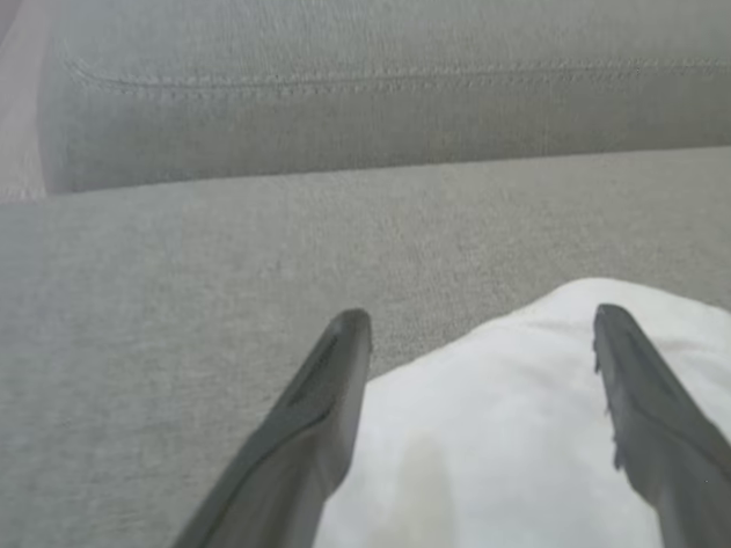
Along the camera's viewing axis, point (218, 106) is 0.314 m out.
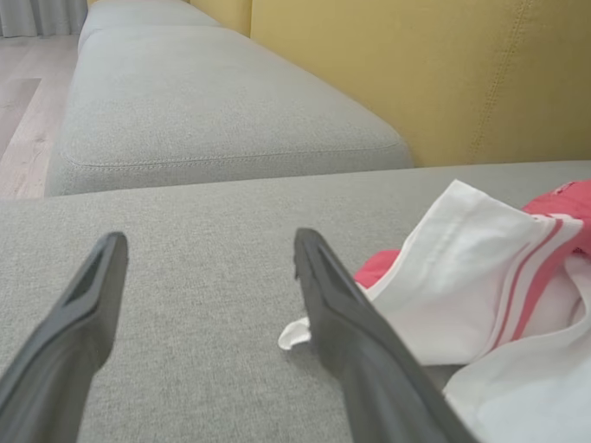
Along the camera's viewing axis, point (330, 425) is 0.212 m out.
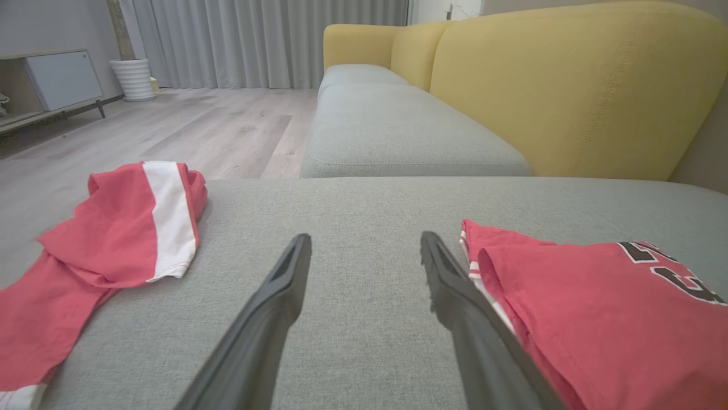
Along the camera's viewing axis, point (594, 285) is 0.196 m out.
